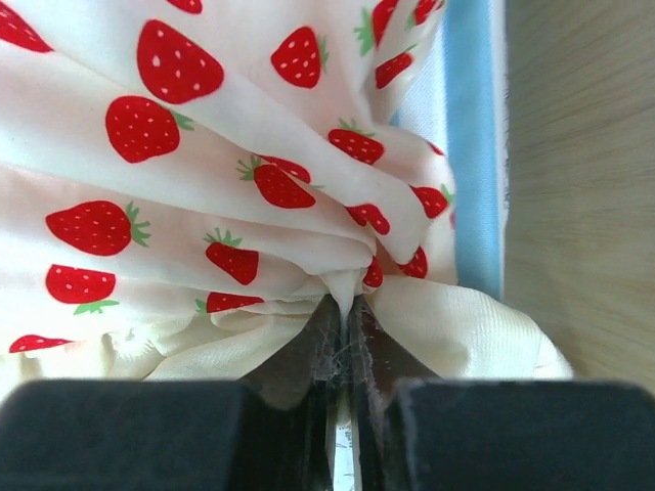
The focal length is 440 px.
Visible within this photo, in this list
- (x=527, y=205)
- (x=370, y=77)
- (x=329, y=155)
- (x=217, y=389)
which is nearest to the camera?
(x=217, y=389)

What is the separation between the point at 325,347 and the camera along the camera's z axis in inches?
3.87

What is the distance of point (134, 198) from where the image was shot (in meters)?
0.134

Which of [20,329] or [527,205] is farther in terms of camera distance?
[527,205]

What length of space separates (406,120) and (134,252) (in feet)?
0.363

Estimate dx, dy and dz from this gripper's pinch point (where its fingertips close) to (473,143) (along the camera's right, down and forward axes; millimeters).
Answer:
(52, -61, 25)

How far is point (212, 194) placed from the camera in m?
0.127

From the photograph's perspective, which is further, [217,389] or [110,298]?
[110,298]

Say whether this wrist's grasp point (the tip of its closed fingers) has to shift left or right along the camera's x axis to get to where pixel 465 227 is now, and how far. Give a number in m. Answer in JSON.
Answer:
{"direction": "right", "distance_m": 0.050}

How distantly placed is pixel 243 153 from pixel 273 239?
1.06 inches

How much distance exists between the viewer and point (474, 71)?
0.173 m

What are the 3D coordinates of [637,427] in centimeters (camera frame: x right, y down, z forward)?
(2.2, 1.3, 3.0)

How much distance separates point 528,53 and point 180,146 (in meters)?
0.171

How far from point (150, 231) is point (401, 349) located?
0.083 meters

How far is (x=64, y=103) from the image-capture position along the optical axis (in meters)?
0.118

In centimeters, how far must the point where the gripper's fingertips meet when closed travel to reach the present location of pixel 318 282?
1.3

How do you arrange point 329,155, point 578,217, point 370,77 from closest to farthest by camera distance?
point 329,155
point 370,77
point 578,217

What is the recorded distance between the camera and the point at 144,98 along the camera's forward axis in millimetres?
122

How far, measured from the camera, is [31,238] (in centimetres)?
12.8

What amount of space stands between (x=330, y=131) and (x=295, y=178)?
0.019 meters

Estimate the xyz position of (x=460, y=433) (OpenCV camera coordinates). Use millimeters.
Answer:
(9, 13, 30)

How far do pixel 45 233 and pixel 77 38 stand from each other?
5.4 cm

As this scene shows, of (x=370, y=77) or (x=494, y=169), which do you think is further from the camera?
(x=494, y=169)

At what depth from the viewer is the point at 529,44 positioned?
0.670ft

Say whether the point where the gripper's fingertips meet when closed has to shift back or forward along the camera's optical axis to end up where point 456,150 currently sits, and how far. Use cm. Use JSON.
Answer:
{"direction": "forward", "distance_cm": 2.8}

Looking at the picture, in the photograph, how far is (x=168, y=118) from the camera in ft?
0.408

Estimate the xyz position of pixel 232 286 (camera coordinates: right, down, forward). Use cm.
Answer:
(-2.9, 1.3, 13.8)
